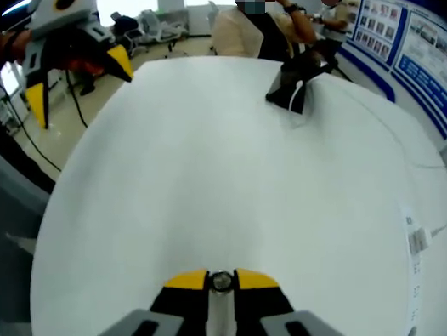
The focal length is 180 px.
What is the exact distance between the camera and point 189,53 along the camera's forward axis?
2.55 m

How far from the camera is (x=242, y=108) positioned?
29.0cm

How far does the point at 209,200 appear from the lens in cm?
18.8

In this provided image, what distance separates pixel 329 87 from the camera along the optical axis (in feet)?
1.25

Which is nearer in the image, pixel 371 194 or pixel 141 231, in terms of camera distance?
pixel 141 231

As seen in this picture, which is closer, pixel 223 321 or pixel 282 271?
pixel 223 321

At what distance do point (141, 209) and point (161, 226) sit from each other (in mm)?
31

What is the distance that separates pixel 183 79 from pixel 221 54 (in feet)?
1.51

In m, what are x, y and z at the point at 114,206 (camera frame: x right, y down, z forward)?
(-0.129, 0.042, 0.180)

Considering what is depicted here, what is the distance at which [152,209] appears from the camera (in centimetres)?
18.0

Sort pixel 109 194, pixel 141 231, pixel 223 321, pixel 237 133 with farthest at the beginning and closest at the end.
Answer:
1. pixel 237 133
2. pixel 109 194
3. pixel 141 231
4. pixel 223 321

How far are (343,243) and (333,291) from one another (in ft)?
0.18

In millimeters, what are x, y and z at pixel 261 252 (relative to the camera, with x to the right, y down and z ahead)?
(38, 81, 155)

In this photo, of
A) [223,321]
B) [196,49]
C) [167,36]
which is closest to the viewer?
[223,321]

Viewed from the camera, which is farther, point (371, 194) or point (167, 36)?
point (167, 36)

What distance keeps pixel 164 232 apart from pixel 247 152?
5.44 inches

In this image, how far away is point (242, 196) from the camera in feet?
0.63

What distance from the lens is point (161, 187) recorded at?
0.20m

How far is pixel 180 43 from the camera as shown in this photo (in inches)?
120.47

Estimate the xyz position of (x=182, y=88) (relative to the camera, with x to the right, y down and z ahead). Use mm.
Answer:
(-83, -165, 333)

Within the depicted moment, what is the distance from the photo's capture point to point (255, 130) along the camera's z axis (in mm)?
255

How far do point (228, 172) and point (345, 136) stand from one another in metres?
0.23

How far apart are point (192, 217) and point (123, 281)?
10.2cm
